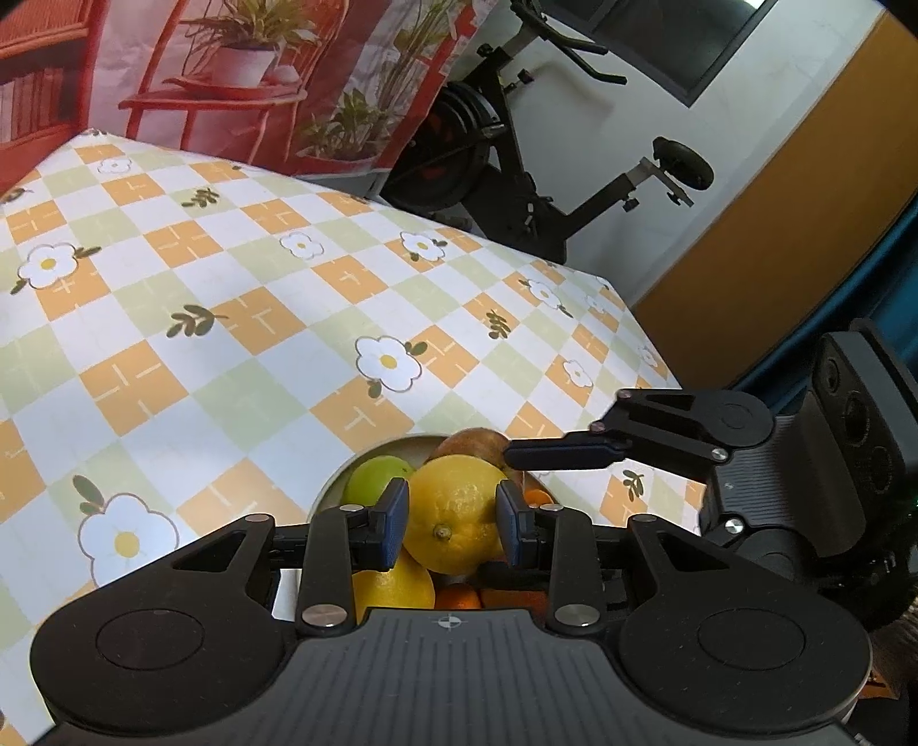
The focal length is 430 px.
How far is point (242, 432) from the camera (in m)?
0.23
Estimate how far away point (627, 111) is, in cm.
116.0
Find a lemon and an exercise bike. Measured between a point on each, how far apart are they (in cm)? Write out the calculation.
Lemon: at (451, 535), depth ≈ 15.5 cm
Exercise bike: at (444, 167), depth ≈ 130.5 cm
Gap in the image plane ≈ 79.3 cm
Depth gap = 130.5 - 15.5 = 115.0 cm
Straight-line distance = √(gap in the image plane² + depth gap²) = √(79.3² + 115.0²) = 139.7 cm
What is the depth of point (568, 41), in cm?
79.9
